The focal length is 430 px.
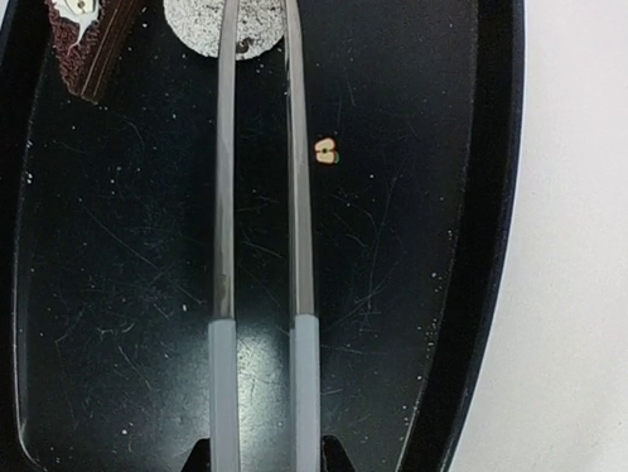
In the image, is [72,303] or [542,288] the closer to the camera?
[72,303]

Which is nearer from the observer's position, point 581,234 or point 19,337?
point 19,337

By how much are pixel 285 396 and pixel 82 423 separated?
0.355 ft

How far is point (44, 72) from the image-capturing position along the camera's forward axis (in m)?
0.174

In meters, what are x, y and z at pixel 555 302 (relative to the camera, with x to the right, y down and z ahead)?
(0.130, 0.035, 0.207)

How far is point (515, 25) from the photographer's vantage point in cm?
17.0

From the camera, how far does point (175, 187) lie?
0.606 ft

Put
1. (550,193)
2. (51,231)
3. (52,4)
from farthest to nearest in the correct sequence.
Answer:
(550,193), (51,231), (52,4)

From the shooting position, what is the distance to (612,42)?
0.660 feet

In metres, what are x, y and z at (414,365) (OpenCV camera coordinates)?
(0.049, 0.062, 0.201)

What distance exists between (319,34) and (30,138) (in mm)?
148

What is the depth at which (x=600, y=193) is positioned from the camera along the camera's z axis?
20.5 centimetres

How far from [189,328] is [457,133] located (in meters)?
0.154

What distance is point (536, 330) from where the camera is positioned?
0.678 feet

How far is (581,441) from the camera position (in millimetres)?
216

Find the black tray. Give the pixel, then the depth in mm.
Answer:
(130, 314), 187 mm

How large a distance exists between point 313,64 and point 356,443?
0.183 m

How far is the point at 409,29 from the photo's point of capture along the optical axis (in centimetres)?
18.9
